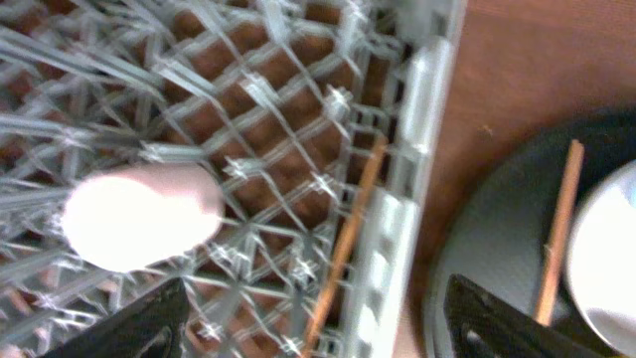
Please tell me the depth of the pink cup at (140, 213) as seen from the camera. 18.3 centimeters.
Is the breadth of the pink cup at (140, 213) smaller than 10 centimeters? Yep.
